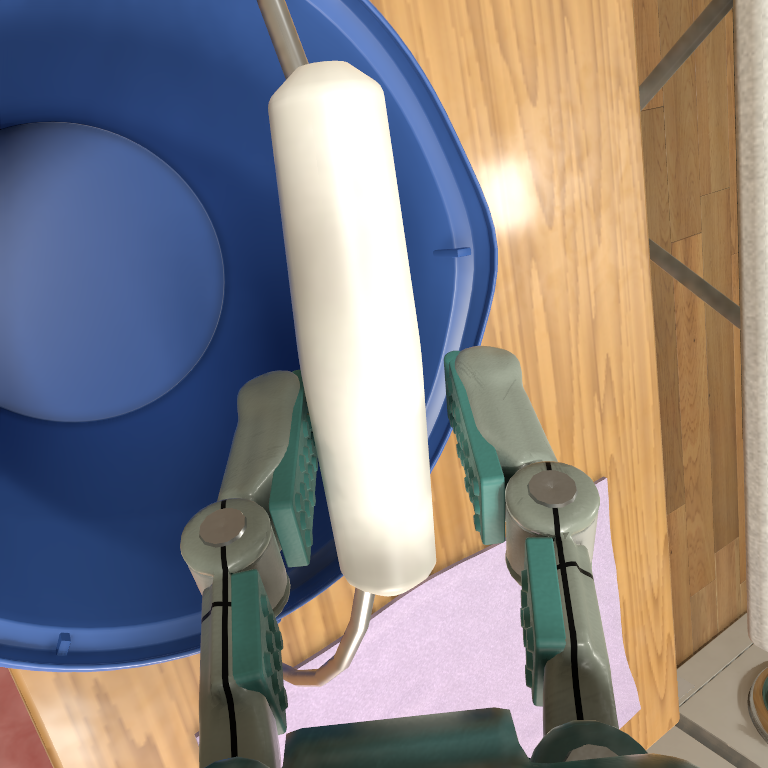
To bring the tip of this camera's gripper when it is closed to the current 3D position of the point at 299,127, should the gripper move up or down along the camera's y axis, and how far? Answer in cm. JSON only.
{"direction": "up", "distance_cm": 4.5}

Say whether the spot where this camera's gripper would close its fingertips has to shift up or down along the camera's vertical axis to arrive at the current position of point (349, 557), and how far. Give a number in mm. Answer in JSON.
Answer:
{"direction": "down", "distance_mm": 22}

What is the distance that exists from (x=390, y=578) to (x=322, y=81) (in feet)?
0.262

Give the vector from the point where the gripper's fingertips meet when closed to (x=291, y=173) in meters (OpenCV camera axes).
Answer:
(-0.014, -0.039, -0.021)

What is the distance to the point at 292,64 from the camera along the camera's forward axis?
0.106 metres

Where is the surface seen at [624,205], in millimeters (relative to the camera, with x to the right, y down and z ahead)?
(217, -161, 603)

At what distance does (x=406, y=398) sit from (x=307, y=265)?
0.026 metres

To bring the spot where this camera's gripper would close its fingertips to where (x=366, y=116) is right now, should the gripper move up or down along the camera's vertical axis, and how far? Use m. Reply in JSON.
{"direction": "up", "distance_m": 0.047}

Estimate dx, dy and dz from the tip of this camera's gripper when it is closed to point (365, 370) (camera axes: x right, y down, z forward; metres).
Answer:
(-0.003, -0.010, -0.016)

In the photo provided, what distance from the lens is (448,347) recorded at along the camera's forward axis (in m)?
0.266

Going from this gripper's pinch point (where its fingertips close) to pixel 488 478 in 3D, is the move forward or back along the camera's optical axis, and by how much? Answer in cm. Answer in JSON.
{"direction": "back", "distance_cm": 2.2}

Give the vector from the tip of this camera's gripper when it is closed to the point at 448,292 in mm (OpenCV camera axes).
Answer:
(26, -44, 145)

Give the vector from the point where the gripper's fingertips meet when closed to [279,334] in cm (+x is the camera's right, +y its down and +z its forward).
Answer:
(-5.7, -3.5, 24.4)

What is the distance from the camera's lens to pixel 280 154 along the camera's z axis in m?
0.100

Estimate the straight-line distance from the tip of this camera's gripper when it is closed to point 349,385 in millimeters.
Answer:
18

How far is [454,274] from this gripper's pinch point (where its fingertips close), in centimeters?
15.4

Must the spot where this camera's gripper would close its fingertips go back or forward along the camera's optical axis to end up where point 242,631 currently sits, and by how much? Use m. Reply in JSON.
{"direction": "back", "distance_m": 0.038}

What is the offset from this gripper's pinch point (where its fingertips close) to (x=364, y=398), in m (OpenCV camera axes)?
(-0.003, -0.006, -0.014)

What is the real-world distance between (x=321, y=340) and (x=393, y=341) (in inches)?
0.44

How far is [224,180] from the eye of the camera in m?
0.364
